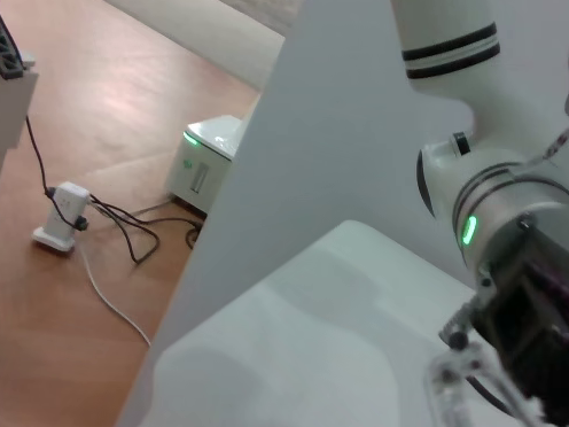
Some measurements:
(1) I'm trying to tell which is farther from the camera, the surface at 321,331 or the surface at 513,17.
Solution: surface at 513,17
(2) I need to know which is nearer the camera, the surface at 333,164 or the surface at 319,247.
Solution: surface at 319,247
(3) Between the surface at 319,247 and the surface at 157,188, what's the distance, in millimeters? Just the number.
Solution: 1683
(4) Estimate the camera's range to the surface at 365,177. In millimeters, please. Just the number.
Solution: 765
